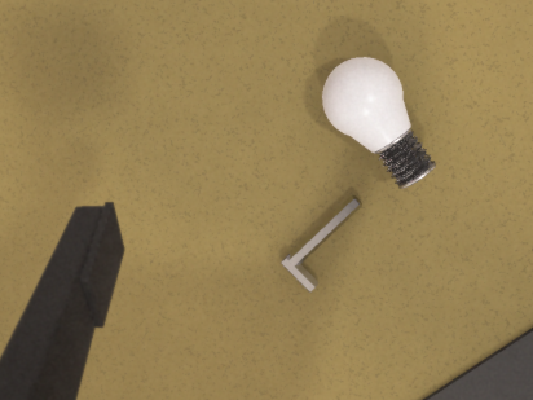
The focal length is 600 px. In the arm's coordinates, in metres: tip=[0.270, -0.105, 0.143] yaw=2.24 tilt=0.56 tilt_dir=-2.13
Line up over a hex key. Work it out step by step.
Hex key: pixel (317, 240)
Going straight down, the gripper lands at: (367, 150)
Gap right in the image ≈ -0.019 m
Gap up in the image ≈ -0.036 m
Image right, in the arm's axes = (cos(yaw), sin(yaw)) = (cos(2.24), sin(2.24)) = (-0.620, 0.784)
Image up, in the arm's axes = (-sin(yaw), cos(yaw)) = (-0.784, -0.620)
Move = gap right × image right + gap up × image up = -0.019 × (-0.620, 0.784) + (-0.036) × (-0.784, -0.620) = (0.040, 0.007) m
Target = tip + move = (0.270, -0.105) + (0.040, 0.007) = (0.310, -0.098) m
Distance to move = √(0.040² + 0.007²) = 0.041 m
Lined up to begin with (within 0.02 m)? 0.041 ≥ 0.02, so no
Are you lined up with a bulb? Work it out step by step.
Bulb: pixel (375, 117)
Going straight down, the gripper lands at: (367, 150)
Gap right in the image ≈ 0.005 m
Gap up in the image ≈ 0.016 m
Image right, in the arm's axes = (cos(yaw), sin(yaw)) = (cos(2.24), sin(2.24)) = (-0.620, 0.784)
Image up, in the arm's axes = (-sin(yaw), cos(yaw)) = (-0.784, -0.620)
Move = gap right × image right + gap up × image up = 0.005 × (-0.620, 0.784) + 0.016 × (-0.784, -0.620) = (-0.016, -0.006) m
Target = tip + move = (0.270, -0.105) + (-0.016, -0.006) = (0.254, -0.111) m
Distance to move = √((-0.016)² + (-0.006)²) = 0.017 m
Lined up (within 0.02 m)? 0.017 < 0.02, so yes
